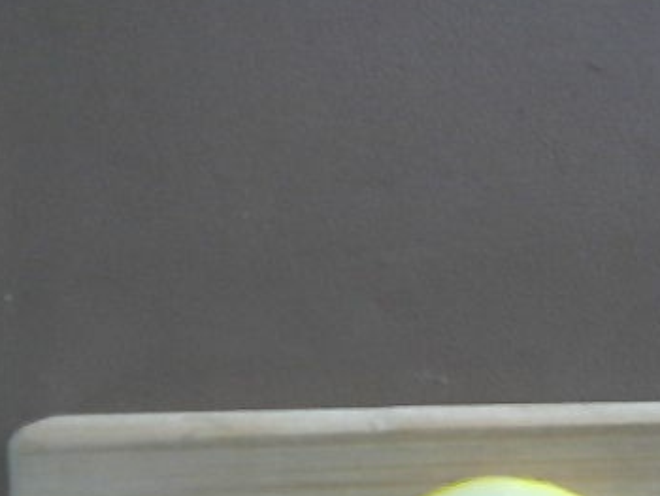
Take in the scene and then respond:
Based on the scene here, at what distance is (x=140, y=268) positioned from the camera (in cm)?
17.4

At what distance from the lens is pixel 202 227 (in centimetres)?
17.3

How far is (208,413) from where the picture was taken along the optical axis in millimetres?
163

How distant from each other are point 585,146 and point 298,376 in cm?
7.1

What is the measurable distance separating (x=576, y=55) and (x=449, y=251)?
1.80 inches

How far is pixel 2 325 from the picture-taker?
17.6 centimetres

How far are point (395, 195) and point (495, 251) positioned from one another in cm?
2.2

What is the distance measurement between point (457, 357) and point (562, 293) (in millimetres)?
24

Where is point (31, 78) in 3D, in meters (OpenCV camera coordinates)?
(-0.059, -0.034, 0.179)

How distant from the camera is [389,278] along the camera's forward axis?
16.9 cm

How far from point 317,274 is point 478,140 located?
0.134 feet

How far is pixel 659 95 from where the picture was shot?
0.165 meters

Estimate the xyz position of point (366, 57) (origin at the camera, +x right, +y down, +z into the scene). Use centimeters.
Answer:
(0.7, -3.8, 17.2)

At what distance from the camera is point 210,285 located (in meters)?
0.172

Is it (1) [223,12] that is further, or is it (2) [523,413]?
(1) [223,12]

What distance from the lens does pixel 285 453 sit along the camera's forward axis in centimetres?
15.5

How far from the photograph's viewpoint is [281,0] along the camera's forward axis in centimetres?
17.4

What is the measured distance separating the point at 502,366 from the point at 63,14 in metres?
0.111

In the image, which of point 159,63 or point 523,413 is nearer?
point 523,413

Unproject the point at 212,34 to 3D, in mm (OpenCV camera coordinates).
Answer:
(-23, -42, 175)
